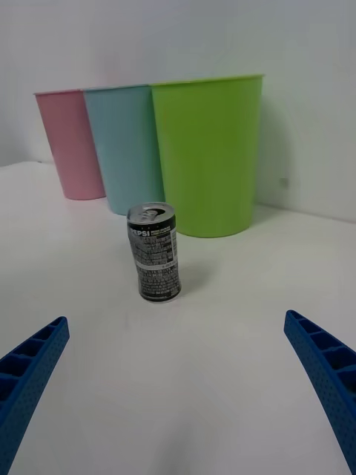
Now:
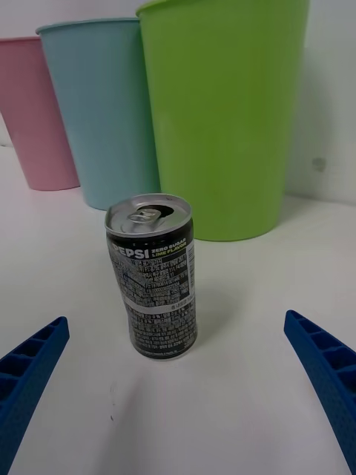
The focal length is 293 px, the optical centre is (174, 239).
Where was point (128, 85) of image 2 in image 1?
[143, 127]
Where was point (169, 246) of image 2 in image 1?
[160, 230]
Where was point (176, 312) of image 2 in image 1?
[165, 270]
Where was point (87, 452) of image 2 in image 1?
[113, 340]
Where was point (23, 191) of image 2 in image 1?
[61, 200]
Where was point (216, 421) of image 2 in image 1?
[185, 329]
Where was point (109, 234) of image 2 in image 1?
[128, 222]
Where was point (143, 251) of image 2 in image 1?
[146, 232]
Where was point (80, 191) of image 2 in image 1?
[105, 201]
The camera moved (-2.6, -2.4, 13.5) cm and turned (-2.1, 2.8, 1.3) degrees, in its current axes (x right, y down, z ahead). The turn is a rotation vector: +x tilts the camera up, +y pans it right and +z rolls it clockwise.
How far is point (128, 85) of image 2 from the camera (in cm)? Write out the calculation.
Same point in image 1: (143, 127)
Lens distortion: small
Without the rotation = (143, 127) rotated by (2.1, -2.8, -1.3) degrees = (125, 115)
Parallax in y = 115 − 85 = 30 px
Pixels from centre = 115 − 239 = -124 px
Depth = (focal length × move down − pixels from centre × move ahead) / parallax = (293 × (-2.4) − (-124) × 13.5) / 30 = (-703.2 − (-1674)) / 30 = 970.8 / 30 = 32.4 cm
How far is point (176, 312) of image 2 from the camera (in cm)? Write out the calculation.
Same point in image 1: (165, 270)
Lens distortion: small
Without the rotation = (165, 270) rotated by (2.1, -2.8, -1.3) degrees = (151, 260)
Parallax in y = 260 − 312 = -52 px
Pixels from centre = 260 − 239 = 21 px
Depth = (focal length × move down − pixels from centre × move ahead) / parallax = (293 × (-2.4) − 21 × 13.5) / (-52) = (-703.2 − 283.5) / (-52) = -986.7 / (-52) = 19.0 cm
